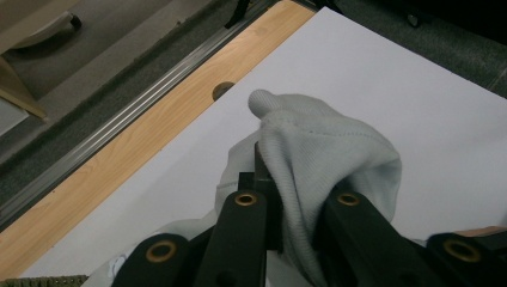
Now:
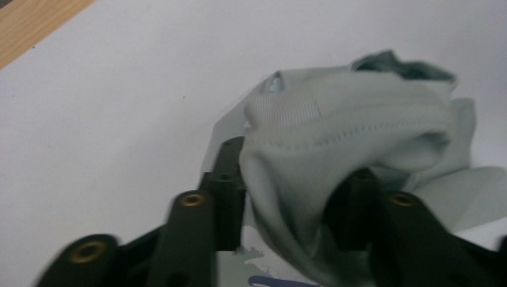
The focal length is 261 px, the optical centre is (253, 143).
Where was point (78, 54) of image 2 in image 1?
[187, 156]
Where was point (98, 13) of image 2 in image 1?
[199, 128]
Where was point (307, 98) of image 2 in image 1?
moved
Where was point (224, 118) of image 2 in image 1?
hidden
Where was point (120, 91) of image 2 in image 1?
[214, 182]
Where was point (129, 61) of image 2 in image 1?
[219, 162]
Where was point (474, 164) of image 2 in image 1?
hidden
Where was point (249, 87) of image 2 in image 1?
hidden
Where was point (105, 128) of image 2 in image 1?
[206, 207]
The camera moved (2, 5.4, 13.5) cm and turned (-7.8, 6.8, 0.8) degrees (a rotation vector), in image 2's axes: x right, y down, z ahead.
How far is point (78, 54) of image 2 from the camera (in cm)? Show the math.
In image 1: (187, 156)
Lens distortion: small
With the camera's turn undone = (187, 156) rotated by (7.8, -6.8, -0.8) degrees = (153, 121)
Shift in x = 153 − 78 = 75 px
Pixels from centre = 153 − 253 = -100 px
Depth = (focal length × move right − pixels from centre × move ahead) / shift = (261 × 2 − (-100) × 13.5) / 75 = (522 − (-1350)) / 75 = 1872 / 75 = 25.0 cm
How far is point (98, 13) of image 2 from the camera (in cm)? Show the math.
In image 1: (199, 128)
Lens distortion: small
With the camera's turn undone = (199, 128) rotated by (7.8, -6.8, -0.8) degrees = (164, 92)
Shift in y = 92 − 13 = 79 px
Pixels from centre = 92 − 143 = -51 px
Depth = (focal length × move down − pixels from centre × move ahead) / shift = (261 × 5.4 − (-51) × 13.5) / 79 = (1409.4 − (-688.5)) / 79 = 2097.9 / 79 = 26.6 cm
